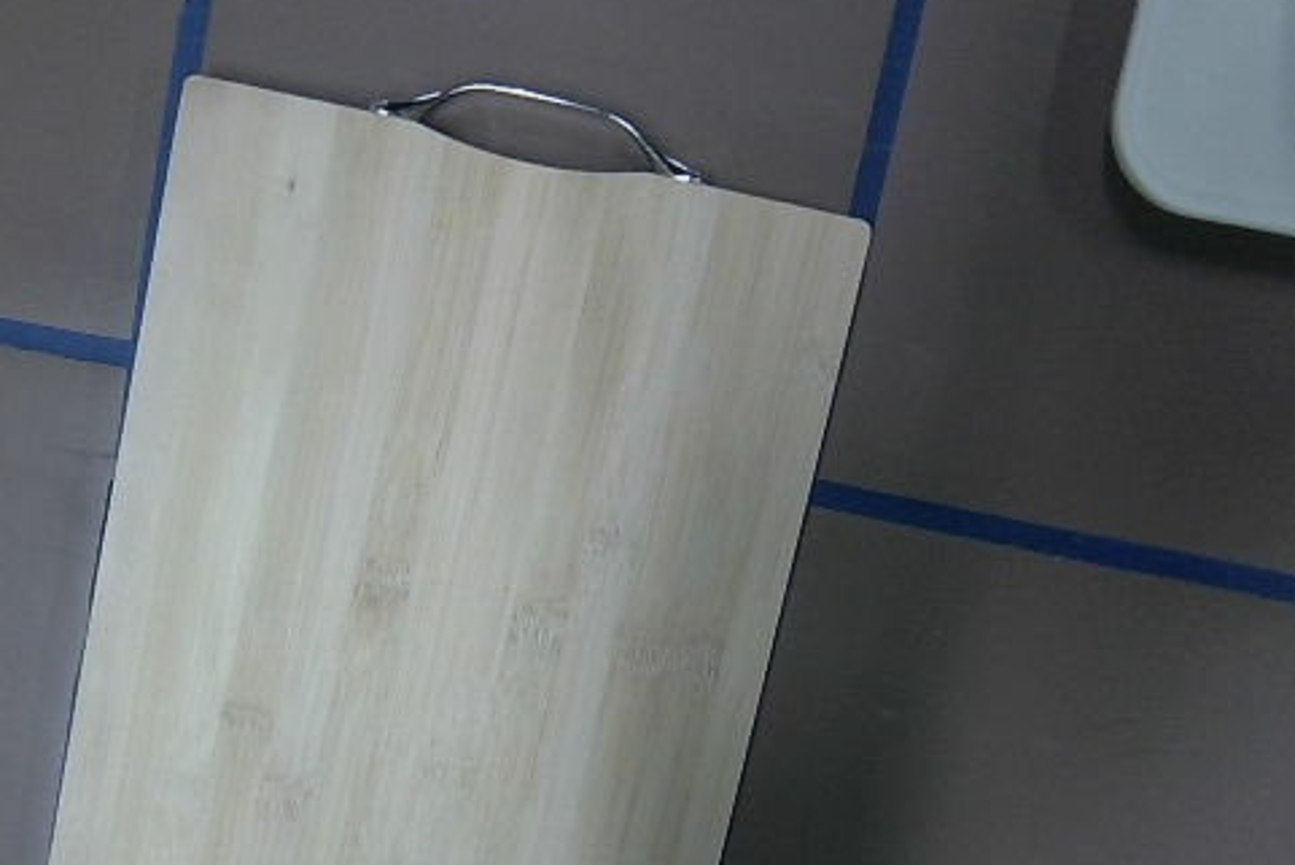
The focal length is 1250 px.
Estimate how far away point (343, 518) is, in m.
0.444
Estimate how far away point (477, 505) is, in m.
0.442
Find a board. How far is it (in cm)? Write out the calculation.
Location: (475, 419)
Opposite edges: (109, 523), (763, 667)
Size in the image = √((763 - 109)² + (667 - 523)²) = 670 px
True size ≈ 24.0 cm
Distance from the camera = focal length × true size / size in the image = 1250 × 24.0 / 670 = 44.8 cm
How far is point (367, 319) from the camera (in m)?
0.436
